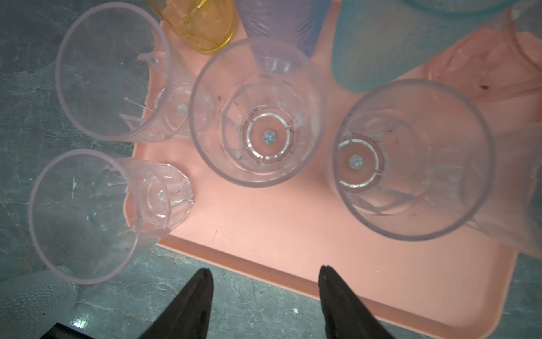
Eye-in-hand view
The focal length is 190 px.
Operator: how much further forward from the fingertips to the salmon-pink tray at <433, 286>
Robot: 2.1 inches
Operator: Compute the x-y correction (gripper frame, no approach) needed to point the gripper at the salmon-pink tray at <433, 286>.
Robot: right 6.6 inches / down 3.6 inches
